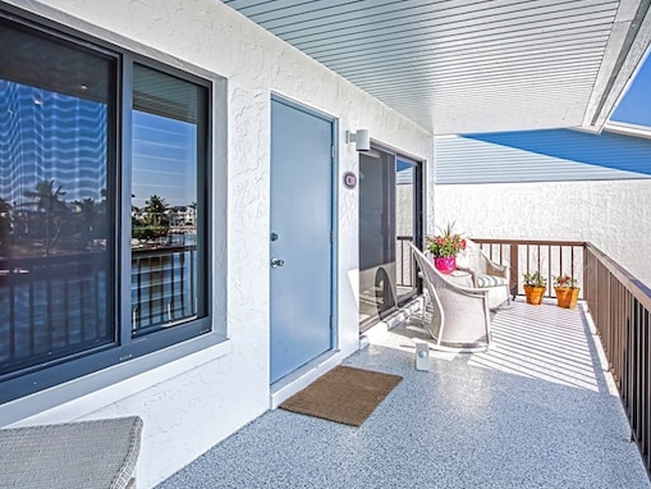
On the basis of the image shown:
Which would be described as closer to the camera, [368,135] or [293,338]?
[293,338]

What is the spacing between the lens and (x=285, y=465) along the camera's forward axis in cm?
245

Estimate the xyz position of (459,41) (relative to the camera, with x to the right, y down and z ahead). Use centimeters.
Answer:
(95, -143, 325)

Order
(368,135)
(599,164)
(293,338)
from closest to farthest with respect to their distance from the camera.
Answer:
(293,338) < (368,135) < (599,164)

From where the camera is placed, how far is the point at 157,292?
243cm

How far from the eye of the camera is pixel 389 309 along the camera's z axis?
556 centimetres

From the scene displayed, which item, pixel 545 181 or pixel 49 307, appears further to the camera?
pixel 545 181

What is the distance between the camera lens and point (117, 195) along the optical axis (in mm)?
2138

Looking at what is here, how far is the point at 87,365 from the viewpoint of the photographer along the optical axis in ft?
6.60

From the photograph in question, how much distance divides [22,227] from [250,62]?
66.7 inches

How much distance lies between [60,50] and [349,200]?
277cm

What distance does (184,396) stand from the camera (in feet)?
7.89

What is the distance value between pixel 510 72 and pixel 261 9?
2.31m

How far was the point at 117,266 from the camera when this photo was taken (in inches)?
84.5

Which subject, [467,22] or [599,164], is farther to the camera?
[599,164]

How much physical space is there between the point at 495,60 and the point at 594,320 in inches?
137

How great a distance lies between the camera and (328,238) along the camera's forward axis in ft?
13.1

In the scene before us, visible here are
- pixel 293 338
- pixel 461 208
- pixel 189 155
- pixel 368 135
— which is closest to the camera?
pixel 189 155

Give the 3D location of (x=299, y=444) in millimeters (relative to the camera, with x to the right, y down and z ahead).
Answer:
(-147, 1153, 2662)

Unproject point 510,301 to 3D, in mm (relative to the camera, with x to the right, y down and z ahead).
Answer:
(2733, 838, 6804)

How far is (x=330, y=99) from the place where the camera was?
3924mm

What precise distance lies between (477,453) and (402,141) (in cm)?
397

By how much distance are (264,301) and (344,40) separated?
6.19 feet
